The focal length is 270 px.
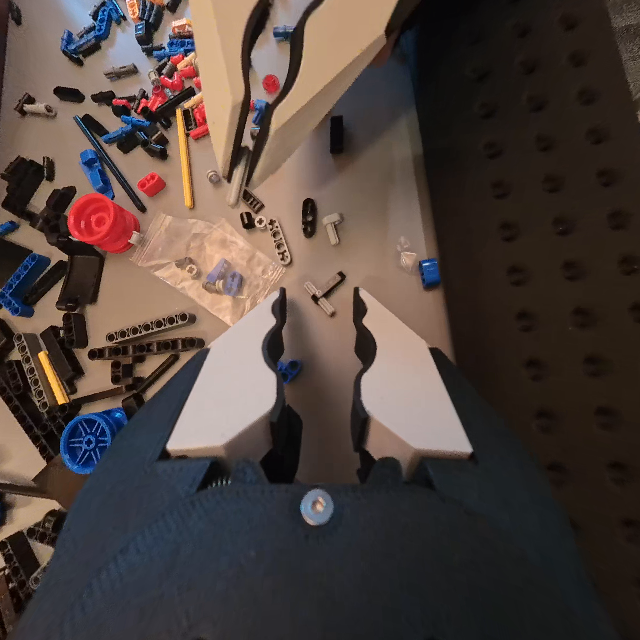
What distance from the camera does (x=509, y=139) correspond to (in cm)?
13.4

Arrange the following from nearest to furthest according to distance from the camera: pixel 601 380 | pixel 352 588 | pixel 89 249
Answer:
1. pixel 352 588
2. pixel 601 380
3. pixel 89 249

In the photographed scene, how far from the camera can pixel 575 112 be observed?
13.2 centimetres

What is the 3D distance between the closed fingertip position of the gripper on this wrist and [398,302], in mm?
44

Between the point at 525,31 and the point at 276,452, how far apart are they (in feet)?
0.848

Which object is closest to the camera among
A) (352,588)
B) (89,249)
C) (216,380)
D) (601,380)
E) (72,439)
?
(352,588)

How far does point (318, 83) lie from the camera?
0.084 m

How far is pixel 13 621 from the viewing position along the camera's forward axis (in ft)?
0.491

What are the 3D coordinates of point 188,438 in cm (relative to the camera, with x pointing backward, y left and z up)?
(-6.5, 3.2, -2.8)

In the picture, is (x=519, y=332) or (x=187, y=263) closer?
(x=519, y=332)

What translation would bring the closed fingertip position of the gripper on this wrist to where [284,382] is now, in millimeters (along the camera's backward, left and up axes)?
(6, 19, -49)

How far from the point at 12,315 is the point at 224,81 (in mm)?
207

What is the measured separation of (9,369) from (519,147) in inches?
12.58

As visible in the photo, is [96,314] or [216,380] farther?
[96,314]

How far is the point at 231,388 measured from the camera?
0.078 metres

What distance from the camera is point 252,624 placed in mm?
37

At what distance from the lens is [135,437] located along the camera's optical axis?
0.065 metres

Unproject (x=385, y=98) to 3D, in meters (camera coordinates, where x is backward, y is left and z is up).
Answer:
(-0.167, -0.041, 0.138)

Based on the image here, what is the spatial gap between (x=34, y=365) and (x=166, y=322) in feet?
0.300

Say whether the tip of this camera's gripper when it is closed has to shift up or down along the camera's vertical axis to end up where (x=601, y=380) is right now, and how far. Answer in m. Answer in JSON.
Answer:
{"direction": "down", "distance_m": 0.041}

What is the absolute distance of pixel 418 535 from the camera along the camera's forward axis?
0.045 metres

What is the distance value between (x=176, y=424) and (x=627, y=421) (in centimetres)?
17.2

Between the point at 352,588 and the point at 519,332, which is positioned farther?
the point at 519,332

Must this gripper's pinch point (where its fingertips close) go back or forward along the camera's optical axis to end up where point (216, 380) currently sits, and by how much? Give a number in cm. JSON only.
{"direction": "back", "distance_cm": 7.2}

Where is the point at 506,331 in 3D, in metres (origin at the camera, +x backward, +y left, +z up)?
(-0.124, -0.086, -0.005)

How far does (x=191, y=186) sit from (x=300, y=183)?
73mm

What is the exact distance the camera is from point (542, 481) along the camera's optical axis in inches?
2.22
